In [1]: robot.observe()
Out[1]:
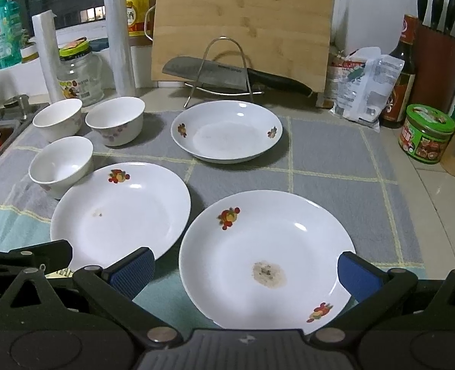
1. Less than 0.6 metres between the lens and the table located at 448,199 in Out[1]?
yes
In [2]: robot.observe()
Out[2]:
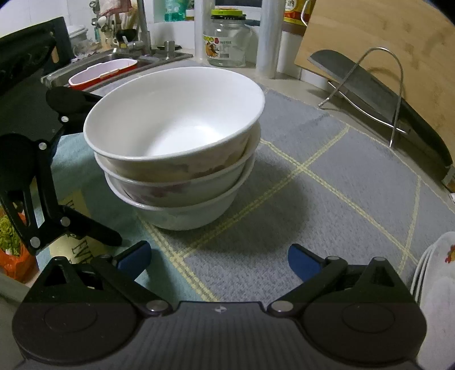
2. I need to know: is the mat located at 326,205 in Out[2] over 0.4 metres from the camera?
no
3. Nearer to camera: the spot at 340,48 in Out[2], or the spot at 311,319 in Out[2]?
spot at 311,319 in Out[2]
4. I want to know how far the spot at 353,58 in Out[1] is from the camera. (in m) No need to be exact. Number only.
0.51
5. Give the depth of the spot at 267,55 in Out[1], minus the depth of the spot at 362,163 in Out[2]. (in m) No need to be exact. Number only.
0.28
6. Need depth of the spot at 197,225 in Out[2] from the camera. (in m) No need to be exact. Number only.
0.14
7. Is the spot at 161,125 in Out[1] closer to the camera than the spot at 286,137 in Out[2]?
no
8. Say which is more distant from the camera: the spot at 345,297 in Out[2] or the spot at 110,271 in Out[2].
spot at 110,271 in Out[2]
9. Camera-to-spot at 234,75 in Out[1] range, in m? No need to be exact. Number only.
0.52
